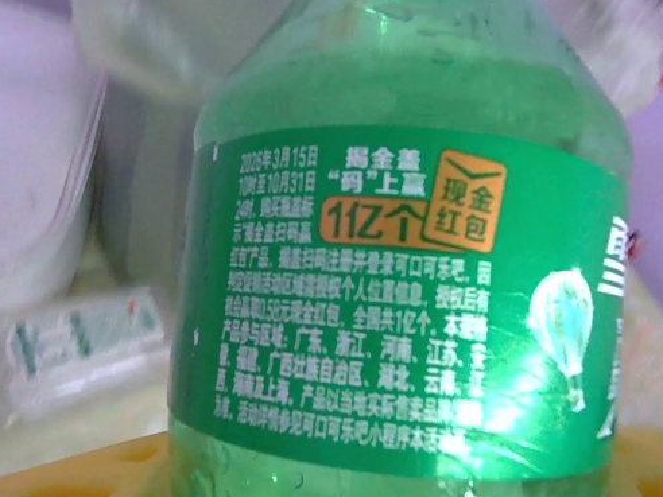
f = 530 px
Give me the difference in range between the spot at <95, 239> and the spot at <212, 263>, the first being farther. [inches] Just the number.
12.6
Give me the difference in range between the spot at <175, 268> and the spot at <431, 90>, the first being farther. [inches] Just the number.
10.4
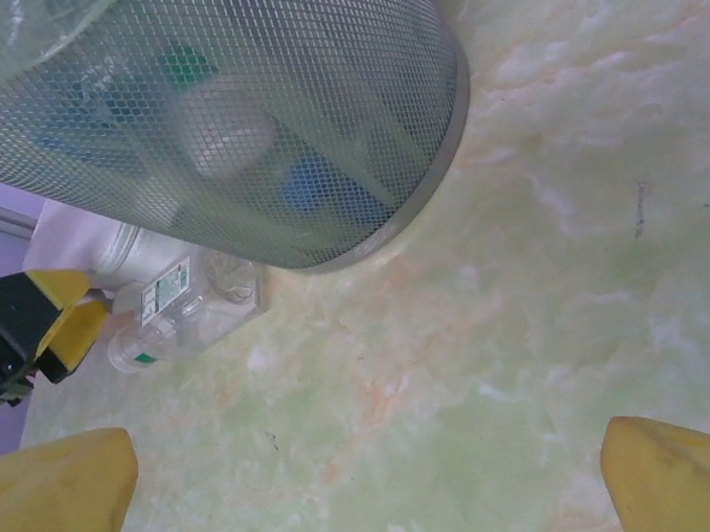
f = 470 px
Give me the difference in range between the spot at <709, 146> and the spot at <76, 48>, the first being farther. [inches] Just the number.
1.7
